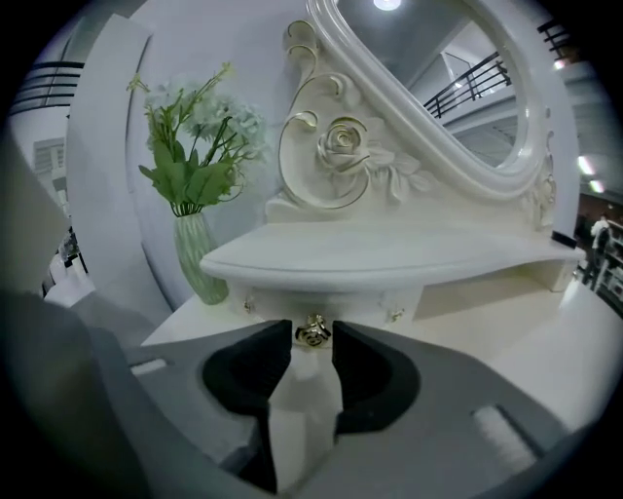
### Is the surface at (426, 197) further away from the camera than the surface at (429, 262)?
yep

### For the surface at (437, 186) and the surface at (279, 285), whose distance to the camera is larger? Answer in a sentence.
Between the surface at (437, 186) and the surface at (279, 285), the greater distance from the camera belongs to the surface at (437, 186).

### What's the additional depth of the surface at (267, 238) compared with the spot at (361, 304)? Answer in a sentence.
Measured from the camera, the surface at (267, 238) sits behind the spot at (361, 304) by 1.5 inches.

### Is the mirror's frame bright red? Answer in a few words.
No, it's white.

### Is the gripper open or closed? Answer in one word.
Open

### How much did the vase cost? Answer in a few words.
The photo can't show that.

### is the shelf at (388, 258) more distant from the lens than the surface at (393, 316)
nope

